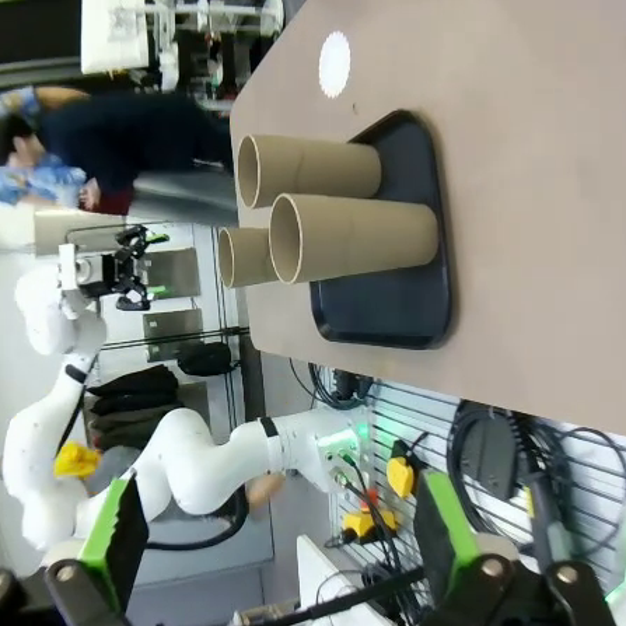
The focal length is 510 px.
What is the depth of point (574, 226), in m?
0.327
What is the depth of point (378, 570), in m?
0.883
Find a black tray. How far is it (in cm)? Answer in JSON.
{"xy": [398, 307], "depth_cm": 58.2}
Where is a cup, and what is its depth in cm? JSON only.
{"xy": [277, 165], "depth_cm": 51.4}
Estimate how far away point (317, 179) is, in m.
0.540
